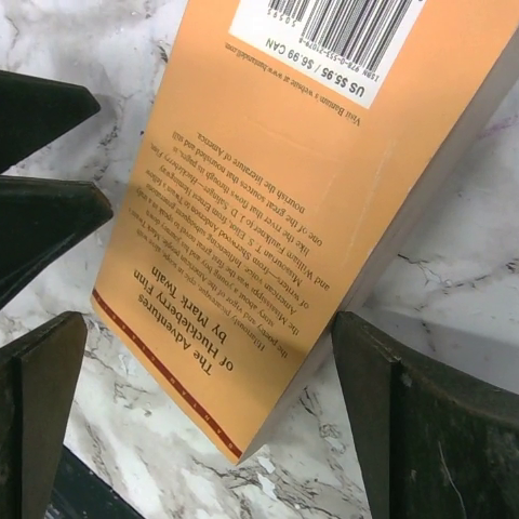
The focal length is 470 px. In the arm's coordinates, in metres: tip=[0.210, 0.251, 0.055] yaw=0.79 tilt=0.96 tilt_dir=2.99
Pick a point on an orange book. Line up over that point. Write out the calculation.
Orange book: at (330, 97)
Going straight down, the gripper lands at: (245, 307)
Offset right in the image ≈ 0.032 m
Offset up in the image ≈ 0.067 m
Image right, in the arm's axes = (cos(yaw), sin(yaw)) = (cos(0.79), sin(0.79)) = (0.704, 0.710)
Image up, in the arm's axes = (-sin(yaw), cos(yaw)) = (-0.710, 0.704)
Move = offset right · image right + offset up · image up = 0.032 · (0.704, 0.710) + 0.067 · (-0.710, 0.704) = (-0.025, 0.070) m
New position = tip + move = (0.210, 0.251) + (-0.025, 0.070) = (0.185, 0.321) m
Distance to move = √((-0.025)² + 0.070²) = 0.074 m
Lined up already (within 0.02 m)? 0.074 ≥ 0.02, so no
